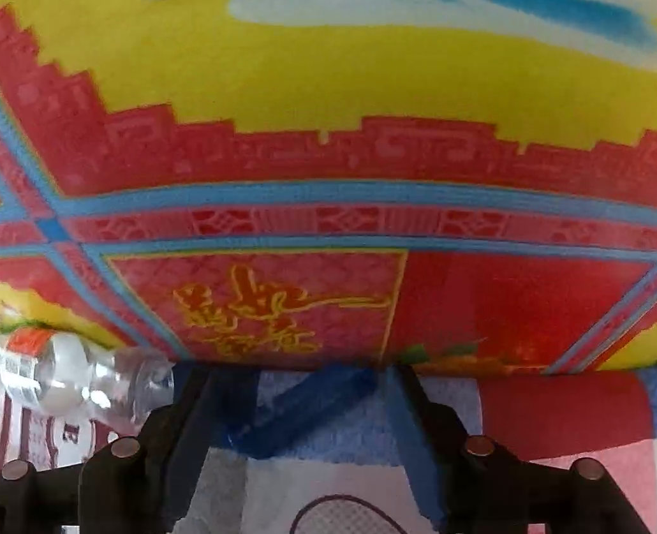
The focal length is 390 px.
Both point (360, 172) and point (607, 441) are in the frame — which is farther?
point (607, 441)

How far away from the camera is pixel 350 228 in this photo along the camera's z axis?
0.077 m

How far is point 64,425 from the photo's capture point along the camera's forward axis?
121 millimetres

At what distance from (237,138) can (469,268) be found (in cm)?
5.7

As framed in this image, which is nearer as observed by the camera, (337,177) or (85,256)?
(337,177)

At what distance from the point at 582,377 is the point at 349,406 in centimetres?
9.6

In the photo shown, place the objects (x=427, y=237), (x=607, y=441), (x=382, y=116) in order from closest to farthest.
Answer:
(x=382, y=116), (x=427, y=237), (x=607, y=441)

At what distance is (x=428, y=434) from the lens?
3.43 inches

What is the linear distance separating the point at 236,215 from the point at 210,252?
0.046 ft

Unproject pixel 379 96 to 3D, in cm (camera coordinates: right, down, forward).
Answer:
(0.8, -2.7, 5.7)

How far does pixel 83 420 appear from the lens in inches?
4.65

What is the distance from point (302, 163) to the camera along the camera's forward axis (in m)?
0.065

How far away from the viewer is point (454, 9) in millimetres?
45

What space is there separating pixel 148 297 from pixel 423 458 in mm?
83

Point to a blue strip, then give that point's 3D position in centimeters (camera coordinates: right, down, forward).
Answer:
(305, 404), at (-0.7, 4.4, 12.2)

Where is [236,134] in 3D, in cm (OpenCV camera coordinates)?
(-1.5, -2.2, 6.0)

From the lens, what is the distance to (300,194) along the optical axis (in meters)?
0.070

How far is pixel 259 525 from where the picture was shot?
0.348ft
